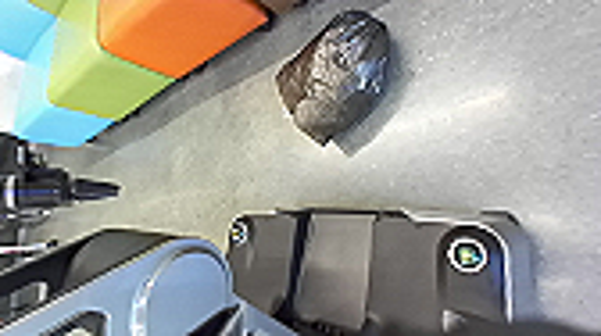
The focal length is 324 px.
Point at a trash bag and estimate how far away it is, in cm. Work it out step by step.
Location: (337, 80)
Opposite edges: (294, 117), (386, 32)
Span in the image = √((386 − 294)² + (117 − 32)²) = 125 px
True span ≈ 33.3 cm
Depth = focal length × true span ÷ span in the image = 324 × 33.3 ÷ 125 = 86.3 cm
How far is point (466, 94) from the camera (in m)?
0.828
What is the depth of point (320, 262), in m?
0.733
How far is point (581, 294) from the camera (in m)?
0.641
